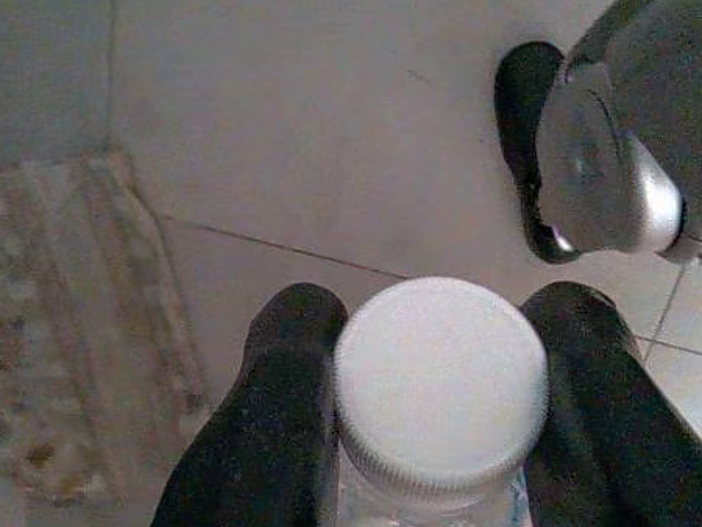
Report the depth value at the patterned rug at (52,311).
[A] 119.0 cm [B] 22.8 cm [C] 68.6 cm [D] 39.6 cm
[C]
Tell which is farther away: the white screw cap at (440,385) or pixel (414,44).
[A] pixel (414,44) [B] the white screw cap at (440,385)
[A]
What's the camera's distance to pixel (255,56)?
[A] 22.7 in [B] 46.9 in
[A]
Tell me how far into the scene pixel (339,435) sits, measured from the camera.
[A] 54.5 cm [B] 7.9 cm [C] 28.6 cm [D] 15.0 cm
[B]
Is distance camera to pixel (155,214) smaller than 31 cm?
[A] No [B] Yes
[A]
